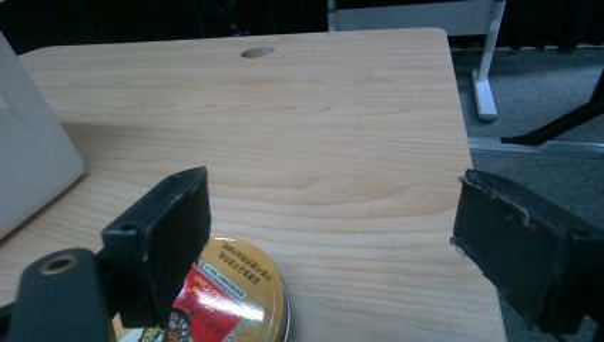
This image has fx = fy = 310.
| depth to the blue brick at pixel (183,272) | not in view |
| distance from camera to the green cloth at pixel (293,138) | not in frame |
